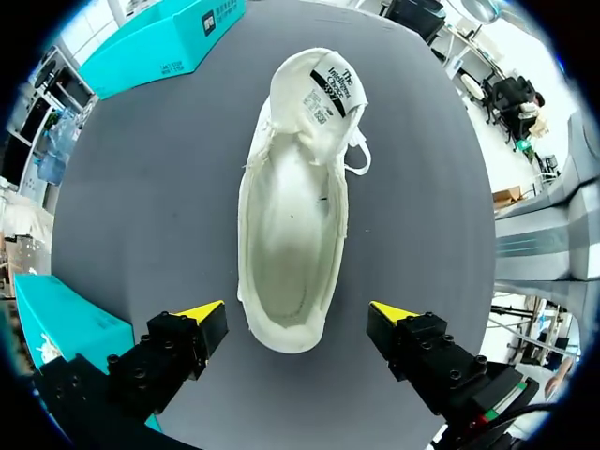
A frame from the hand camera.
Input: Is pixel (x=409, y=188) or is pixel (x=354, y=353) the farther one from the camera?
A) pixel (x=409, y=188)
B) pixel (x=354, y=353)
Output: A
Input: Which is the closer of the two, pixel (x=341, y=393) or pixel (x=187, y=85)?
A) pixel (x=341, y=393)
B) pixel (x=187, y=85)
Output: A
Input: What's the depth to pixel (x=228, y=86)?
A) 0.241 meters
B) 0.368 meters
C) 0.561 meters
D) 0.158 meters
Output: A
